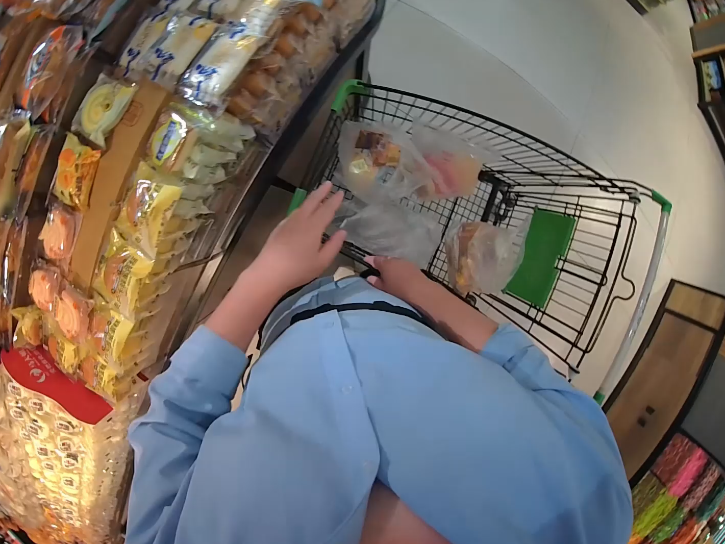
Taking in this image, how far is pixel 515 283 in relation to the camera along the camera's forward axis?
80.7 cm

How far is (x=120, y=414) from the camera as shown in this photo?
478mm

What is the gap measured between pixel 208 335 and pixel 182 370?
0.178ft

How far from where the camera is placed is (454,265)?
3.031 ft

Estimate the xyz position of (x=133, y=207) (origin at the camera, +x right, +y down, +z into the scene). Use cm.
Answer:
(-32.5, -9.3, 35.6)

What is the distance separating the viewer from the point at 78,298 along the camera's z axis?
35.9 cm

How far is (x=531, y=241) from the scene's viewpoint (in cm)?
78.4

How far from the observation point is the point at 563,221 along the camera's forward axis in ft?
2.346

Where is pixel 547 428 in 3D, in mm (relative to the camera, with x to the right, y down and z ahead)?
(165, 135, 214)

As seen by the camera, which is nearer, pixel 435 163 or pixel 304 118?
pixel 304 118

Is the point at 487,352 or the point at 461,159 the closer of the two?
the point at 487,352

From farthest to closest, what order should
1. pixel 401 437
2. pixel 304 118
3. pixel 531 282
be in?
1. pixel 531 282
2. pixel 304 118
3. pixel 401 437

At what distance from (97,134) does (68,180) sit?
8.7 cm

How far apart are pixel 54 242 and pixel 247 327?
1.287 feet

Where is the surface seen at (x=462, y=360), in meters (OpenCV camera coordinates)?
(0.101, 0.087, 0.296)

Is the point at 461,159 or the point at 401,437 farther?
the point at 461,159

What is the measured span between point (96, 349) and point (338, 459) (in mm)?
506

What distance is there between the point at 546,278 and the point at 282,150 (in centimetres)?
74.3

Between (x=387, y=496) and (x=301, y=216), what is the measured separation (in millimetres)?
349

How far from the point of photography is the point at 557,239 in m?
0.725

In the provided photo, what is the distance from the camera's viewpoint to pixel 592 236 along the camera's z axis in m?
0.633

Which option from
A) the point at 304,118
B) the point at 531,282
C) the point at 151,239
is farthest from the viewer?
the point at 531,282

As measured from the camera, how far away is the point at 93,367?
395 millimetres
